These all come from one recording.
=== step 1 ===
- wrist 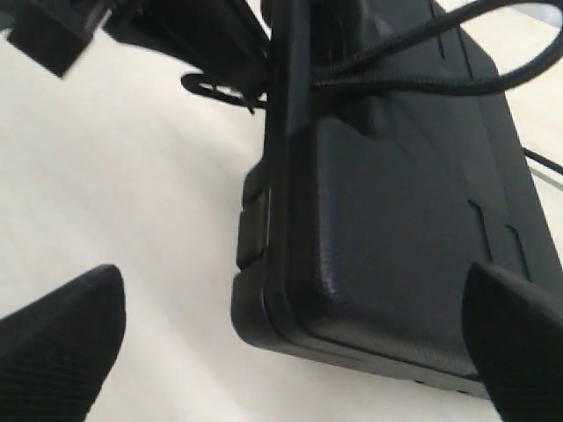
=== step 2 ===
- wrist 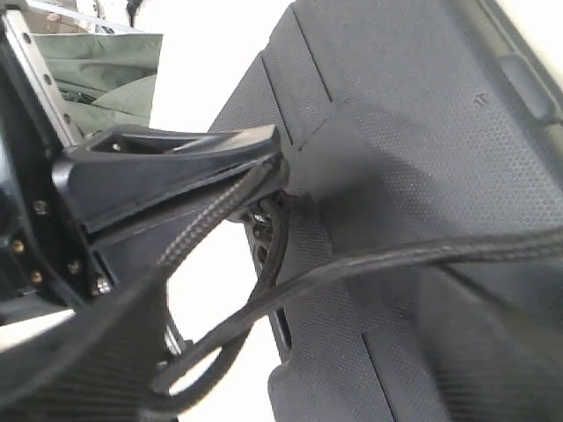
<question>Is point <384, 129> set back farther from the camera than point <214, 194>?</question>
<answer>Yep</answer>
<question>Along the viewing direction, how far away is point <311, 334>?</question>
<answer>23.8 cm</answer>
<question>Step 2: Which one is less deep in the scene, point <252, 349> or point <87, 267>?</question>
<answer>Point <87, 267></answer>
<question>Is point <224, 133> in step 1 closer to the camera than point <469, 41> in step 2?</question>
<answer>Nope</answer>
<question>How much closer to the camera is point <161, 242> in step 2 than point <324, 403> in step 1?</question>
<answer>9.1 cm</answer>
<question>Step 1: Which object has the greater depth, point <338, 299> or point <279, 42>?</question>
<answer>Point <279, 42></answer>
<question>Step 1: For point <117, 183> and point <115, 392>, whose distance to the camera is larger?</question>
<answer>Point <117, 183></answer>
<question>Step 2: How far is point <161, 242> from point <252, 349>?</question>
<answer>22.1 cm</answer>
